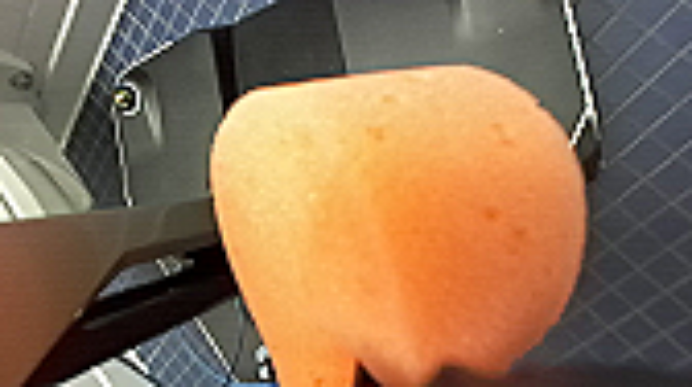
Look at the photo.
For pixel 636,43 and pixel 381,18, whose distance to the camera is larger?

pixel 636,43

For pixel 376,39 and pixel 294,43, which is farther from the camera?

pixel 294,43

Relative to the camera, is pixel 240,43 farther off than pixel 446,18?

yes

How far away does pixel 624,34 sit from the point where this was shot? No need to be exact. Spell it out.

fifty-three centimetres

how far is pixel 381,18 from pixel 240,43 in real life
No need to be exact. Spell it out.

twenty-four centimetres

